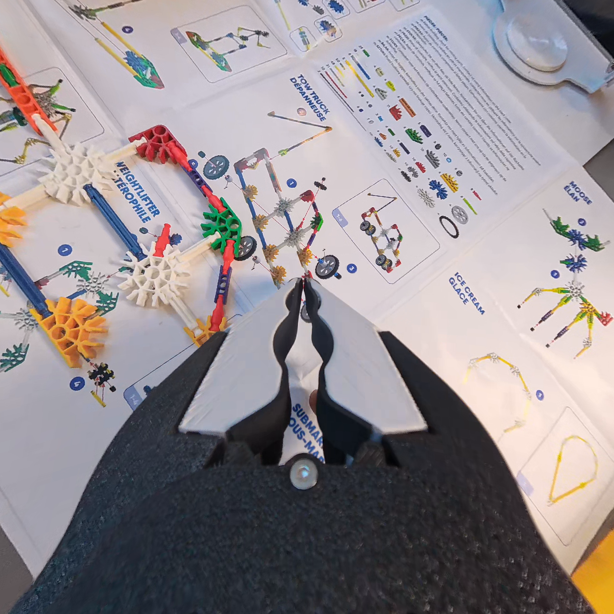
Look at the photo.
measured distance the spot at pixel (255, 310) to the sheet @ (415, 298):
0.118 metres
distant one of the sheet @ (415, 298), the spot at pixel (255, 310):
The sheet @ (415, 298)
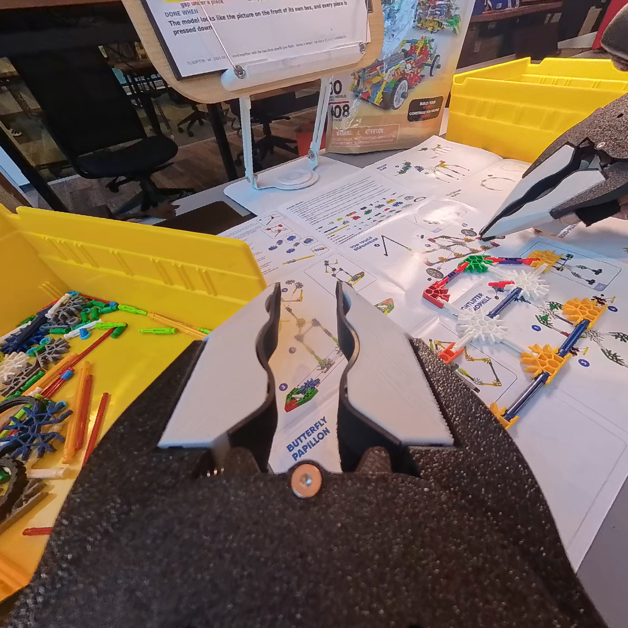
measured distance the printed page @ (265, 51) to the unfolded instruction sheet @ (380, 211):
0.231 metres
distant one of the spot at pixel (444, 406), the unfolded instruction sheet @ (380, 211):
The unfolded instruction sheet @ (380, 211)
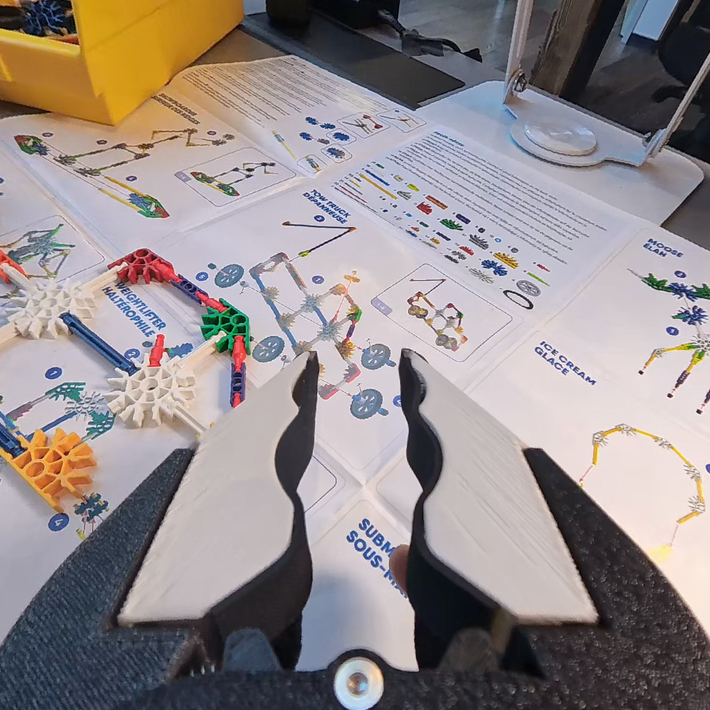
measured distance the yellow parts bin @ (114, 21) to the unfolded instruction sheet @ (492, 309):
0.317 metres
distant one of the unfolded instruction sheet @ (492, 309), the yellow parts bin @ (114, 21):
The yellow parts bin
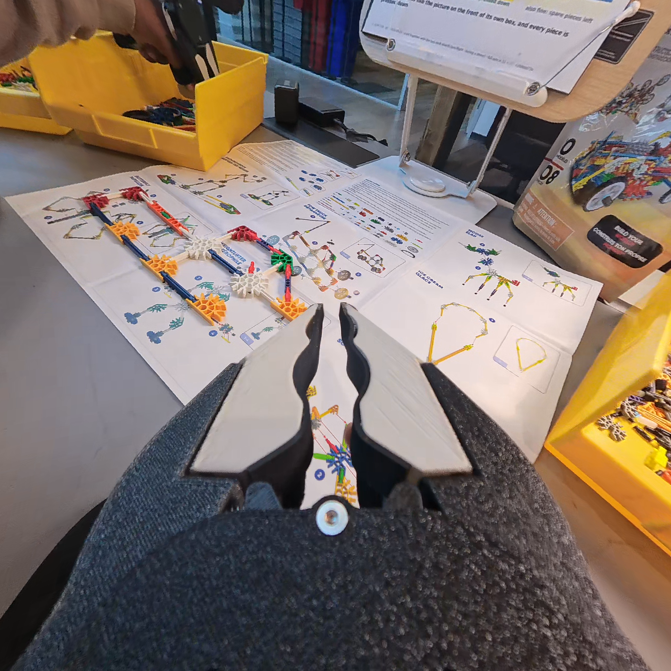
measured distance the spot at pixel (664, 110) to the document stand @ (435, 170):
0.304 metres
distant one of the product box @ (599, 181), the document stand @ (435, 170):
The document stand
